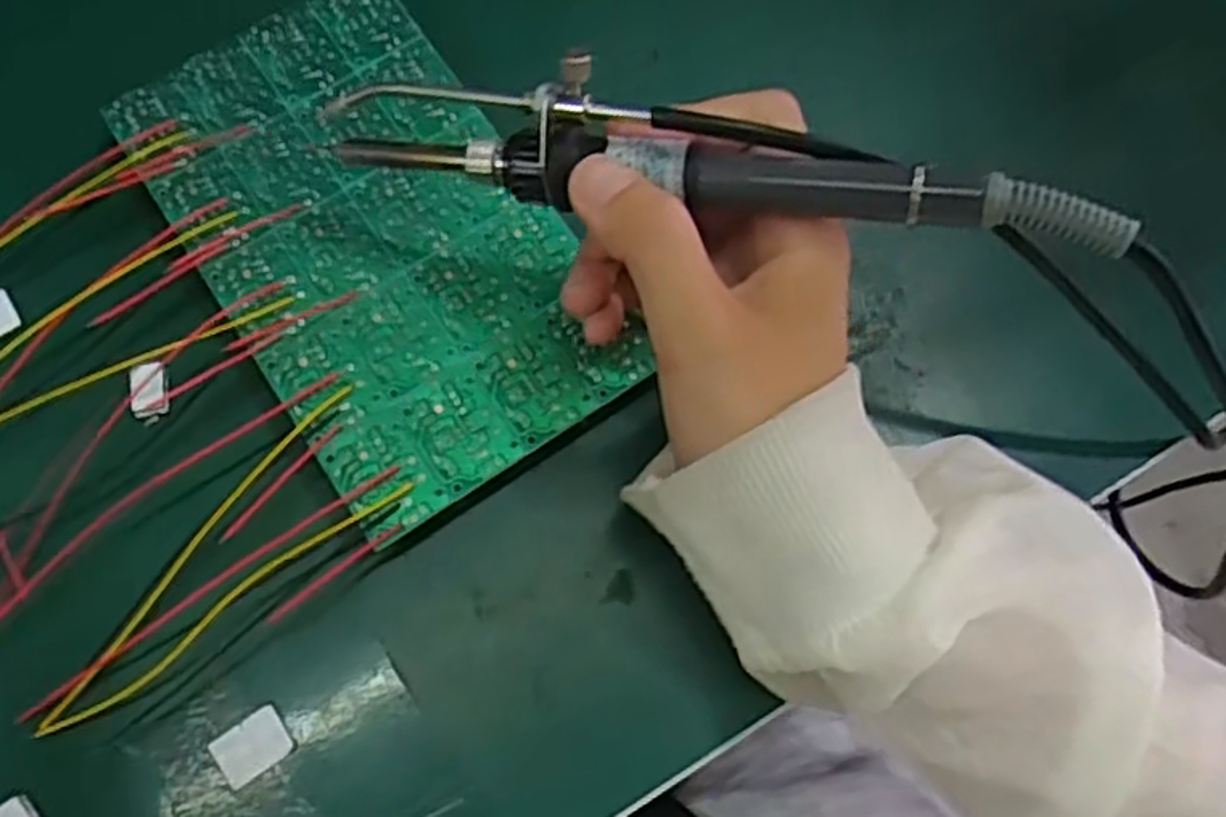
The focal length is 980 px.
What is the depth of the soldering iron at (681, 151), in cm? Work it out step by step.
Edges: (334, 156), (1140, 223)
Real size across the view ≈ 19.7 cm
Apparent size = sqrt((1140 - 334)^2 + (223 - 156)^2) = 809 px
Distance from the camera = focal length * real size / apparent size = 980 * 19.7 / 809 = 23.9 cm
